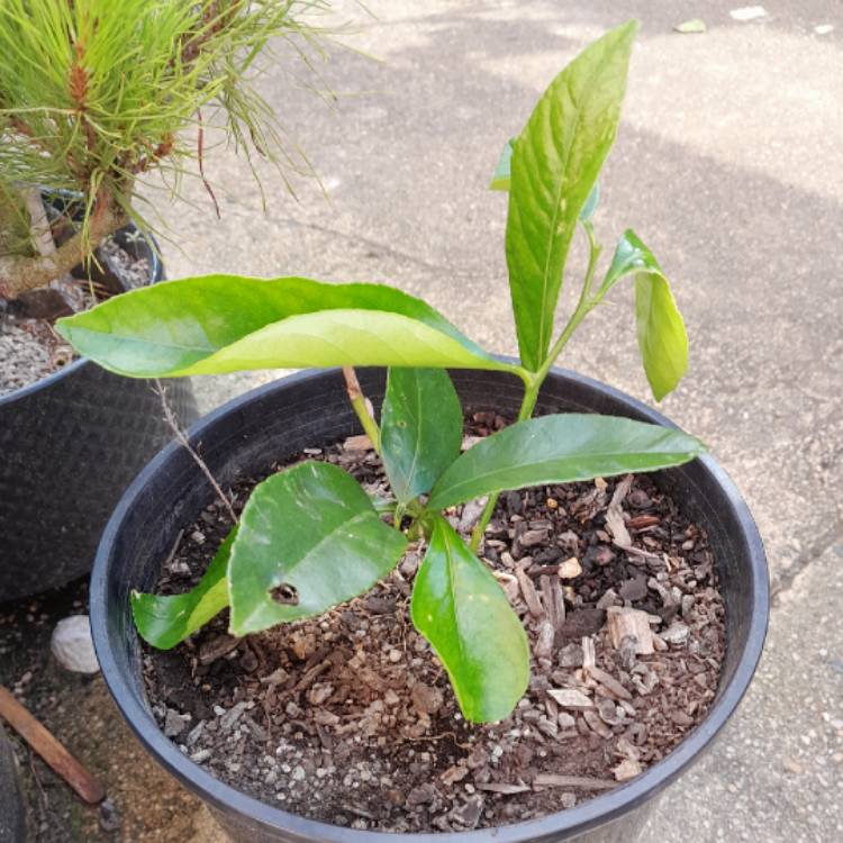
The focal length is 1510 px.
If I'm looking through this camera, how far away is the small white stone? In inches, please.
The camera is 29.6 inches from the small white stone.
I need to know which of the curled new leaf at (x=265, y=329) and the green stem at (x=546, y=369) is farther from the camera.
Looks like the green stem.
So how far is the green stem at (x=546, y=369) from the small white stone at (x=74, y=645)? In inches, please.
They're about 13.9 inches apart.
camera to point (x=725, y=363) longer than camera to point (x=395, y=598)?
Yes
Which one is closer to the lens, point (x=835, y=393) or point (x=390, y=621), in this image?
Point (x=390, y=621) is nearer the lens.
distance point (x=395, y=598) and the curled new leaf at (x=265, y=329)
In inches, please.
About 8.7 inches, straight-line.
